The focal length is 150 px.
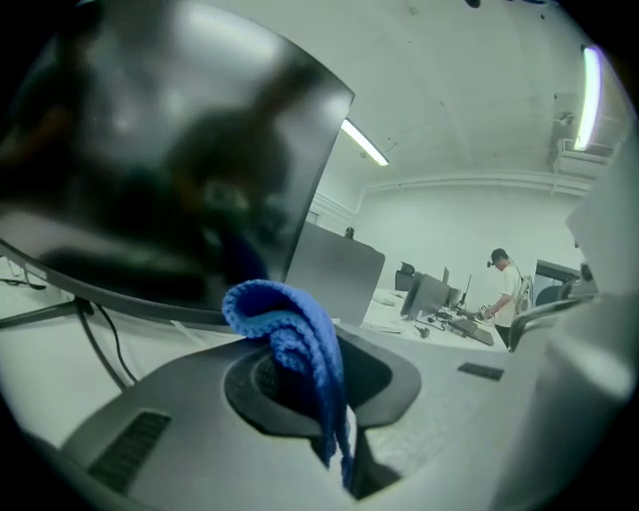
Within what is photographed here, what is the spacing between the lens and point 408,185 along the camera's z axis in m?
2.780

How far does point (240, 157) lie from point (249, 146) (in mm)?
15

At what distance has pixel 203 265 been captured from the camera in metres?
0.130

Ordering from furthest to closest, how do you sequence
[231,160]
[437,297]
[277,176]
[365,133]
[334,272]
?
[365,133], [437,297], [334,272], [277,176], [231,160]

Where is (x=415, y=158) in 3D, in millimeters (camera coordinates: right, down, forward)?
(2042, -1992, 2523)

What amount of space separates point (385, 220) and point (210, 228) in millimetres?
3594

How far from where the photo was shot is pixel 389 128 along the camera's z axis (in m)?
2.087

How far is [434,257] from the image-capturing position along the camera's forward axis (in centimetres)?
235.3

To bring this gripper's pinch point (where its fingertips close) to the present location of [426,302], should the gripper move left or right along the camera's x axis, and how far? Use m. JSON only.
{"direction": "right", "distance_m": 0.649}

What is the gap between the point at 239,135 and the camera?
0.377 ft

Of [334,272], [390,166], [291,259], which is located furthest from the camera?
[390,166]

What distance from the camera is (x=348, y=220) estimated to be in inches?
160.87

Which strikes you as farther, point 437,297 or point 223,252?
point 437,297

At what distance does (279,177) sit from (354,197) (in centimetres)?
407.5

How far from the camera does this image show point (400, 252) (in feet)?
9.435

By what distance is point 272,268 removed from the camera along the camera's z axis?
0.570 ft

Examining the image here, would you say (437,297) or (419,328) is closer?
(419,328)

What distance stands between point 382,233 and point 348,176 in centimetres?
170.5

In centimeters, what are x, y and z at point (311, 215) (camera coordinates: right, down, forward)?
(-19.3, -99.8, 387.2)

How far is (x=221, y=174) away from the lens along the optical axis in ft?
0.387

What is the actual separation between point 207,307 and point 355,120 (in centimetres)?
328.6

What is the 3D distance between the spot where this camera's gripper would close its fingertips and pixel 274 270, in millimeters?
96

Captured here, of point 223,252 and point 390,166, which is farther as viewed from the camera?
point 390,166

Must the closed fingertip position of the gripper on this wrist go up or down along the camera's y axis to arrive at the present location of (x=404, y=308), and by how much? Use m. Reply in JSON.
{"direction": "down", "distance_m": 0.237}

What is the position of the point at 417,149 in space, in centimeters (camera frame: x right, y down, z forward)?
(194.5, -203.6, 228.2)

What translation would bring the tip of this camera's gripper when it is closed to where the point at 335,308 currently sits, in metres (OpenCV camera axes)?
(0.038, 0.094, 0.270)

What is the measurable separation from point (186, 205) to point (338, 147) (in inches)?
144.35
